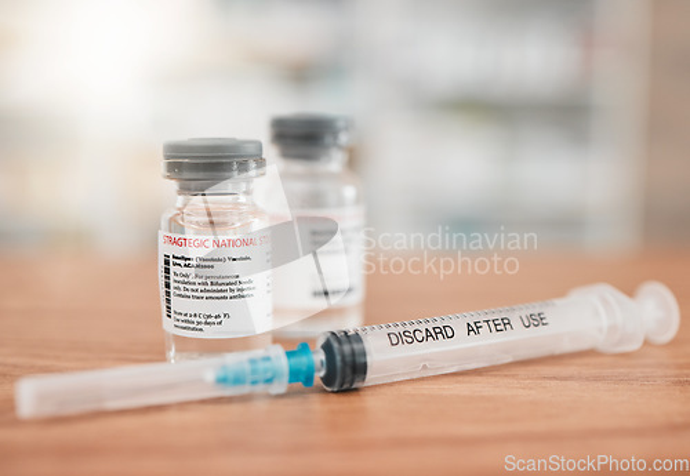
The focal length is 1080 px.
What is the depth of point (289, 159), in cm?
23.6
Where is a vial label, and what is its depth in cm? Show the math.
Location: (215, 284)
Opposite edges: (159, 275), (269, 294)
Apparent span = √((269 − 159)² + (294 − 275)²) = 112 px
Actual span ≈ 2.0 cm
Depth = focal length × actual span ÷ apparent span = 1080 × 2.0 ÷ 112 = 19.3 cm
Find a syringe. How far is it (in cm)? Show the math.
Location: (374, 353)
Opposite edges: (21, 403), (678, 309)
Apparent span = √((678 − 21)² + (403 − 309)²) = 664 px
Actual span ≈ 12.2 cm
Depth = focal length × actual span ÷ apparent span = 1080 × 12.2 ÷ 664 = 19.8 cm
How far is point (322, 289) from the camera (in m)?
0.231
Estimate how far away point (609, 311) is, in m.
0.218
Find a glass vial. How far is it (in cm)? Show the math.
Location: (320, 197)
Opposite edges: (315, 115), (323, 330)
Apparent span = √((323 − 315)² + (330 − 115)²) = 215 px
Actual span ≈ 4.7 cm
Depth = focal length × actual span ÷ apparent span = 1080 × 4.7 ÷ 215 = 23.6 cm
